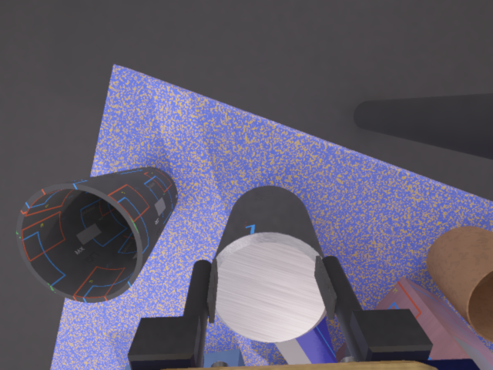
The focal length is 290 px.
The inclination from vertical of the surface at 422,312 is 0°.
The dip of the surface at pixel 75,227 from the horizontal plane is 84°.
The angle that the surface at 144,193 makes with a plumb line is 6°.
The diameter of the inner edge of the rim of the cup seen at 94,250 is 7.0 centimeters.
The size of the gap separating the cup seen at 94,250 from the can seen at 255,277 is 3.9 centimeters.
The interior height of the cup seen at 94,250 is 10.4 centimeters.
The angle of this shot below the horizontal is 74°.
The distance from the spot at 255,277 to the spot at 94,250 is 13.0 centimeters.
